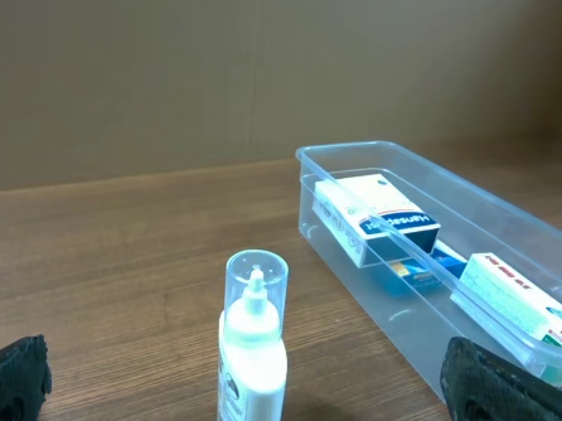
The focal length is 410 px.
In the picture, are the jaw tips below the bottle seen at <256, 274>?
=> yes
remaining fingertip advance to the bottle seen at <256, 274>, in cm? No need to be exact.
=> 9 centimetres
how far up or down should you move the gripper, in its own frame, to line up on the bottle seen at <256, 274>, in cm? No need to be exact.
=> down by 4 centimetres
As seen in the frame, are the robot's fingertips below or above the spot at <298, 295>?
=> below
